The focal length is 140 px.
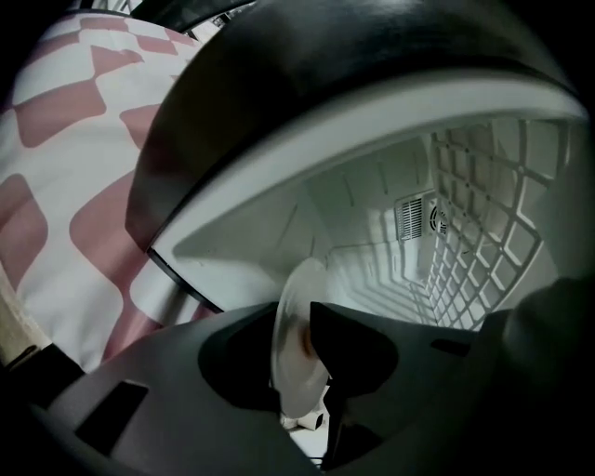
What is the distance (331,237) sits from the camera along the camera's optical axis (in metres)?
0.27

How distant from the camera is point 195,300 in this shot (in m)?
0.10

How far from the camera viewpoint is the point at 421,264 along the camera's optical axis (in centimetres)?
26.8

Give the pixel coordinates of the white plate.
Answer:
(297,358)

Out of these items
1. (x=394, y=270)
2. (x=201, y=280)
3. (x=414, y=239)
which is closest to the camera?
(x=201, y=280)

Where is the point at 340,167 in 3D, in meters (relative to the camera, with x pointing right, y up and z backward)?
(0.064, 0.102, -0.191)

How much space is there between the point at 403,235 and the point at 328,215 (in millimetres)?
159

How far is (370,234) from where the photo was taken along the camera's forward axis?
0.836 ft

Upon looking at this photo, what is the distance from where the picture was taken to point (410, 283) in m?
0.29

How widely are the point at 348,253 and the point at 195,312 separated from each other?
279mm

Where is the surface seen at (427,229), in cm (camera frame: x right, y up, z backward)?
(25.4, 1.4, -21.7)

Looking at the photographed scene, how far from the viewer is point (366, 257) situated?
289mm

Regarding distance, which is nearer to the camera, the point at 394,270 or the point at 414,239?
the point at 414,239

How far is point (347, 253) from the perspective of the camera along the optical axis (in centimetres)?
29.3

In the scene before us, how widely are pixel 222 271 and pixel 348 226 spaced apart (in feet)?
0.75

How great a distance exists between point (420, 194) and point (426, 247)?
13.2 centimetres

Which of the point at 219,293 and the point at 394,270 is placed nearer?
the point at 219,293

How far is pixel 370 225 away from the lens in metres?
0.24
